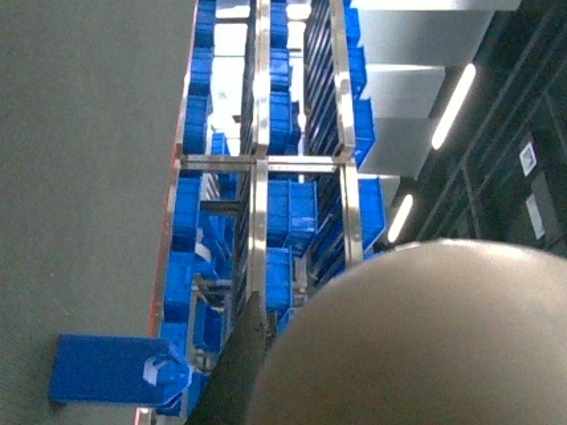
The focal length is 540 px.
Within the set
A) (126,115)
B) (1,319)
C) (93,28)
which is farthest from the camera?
(126,115)

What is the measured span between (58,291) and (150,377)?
9.9 centimetres

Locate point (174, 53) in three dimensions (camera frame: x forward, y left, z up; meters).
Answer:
(0.814, 0.172, 0.250)

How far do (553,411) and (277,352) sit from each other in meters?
0.039

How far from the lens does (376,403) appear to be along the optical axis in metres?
0.072

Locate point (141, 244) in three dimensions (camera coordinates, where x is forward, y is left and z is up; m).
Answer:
(0.671, 0.182, -0.040)

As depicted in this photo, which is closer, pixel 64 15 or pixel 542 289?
pixel 542 289

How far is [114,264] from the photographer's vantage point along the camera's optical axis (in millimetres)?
558

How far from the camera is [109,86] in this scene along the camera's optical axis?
502mm

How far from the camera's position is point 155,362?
1.271 feet

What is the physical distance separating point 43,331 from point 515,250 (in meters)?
0.363

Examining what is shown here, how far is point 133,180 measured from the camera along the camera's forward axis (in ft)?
2.026

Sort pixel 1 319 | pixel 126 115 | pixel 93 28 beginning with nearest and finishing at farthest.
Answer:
pixel 1 319 → pixel 93 28 → pixel 126 115

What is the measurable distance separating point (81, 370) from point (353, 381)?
0.346 m

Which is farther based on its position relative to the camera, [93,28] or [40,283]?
[93,28]

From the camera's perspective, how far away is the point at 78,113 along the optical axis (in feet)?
1.393

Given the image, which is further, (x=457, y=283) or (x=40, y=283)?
(x=40, y=283)

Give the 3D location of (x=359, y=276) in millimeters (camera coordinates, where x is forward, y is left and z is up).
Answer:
(87, -12, -10)

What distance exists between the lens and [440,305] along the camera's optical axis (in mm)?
78

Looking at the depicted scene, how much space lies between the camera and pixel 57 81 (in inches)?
14.79

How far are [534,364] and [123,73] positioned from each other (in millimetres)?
550

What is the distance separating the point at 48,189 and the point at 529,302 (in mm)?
358

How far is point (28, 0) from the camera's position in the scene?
321 mm
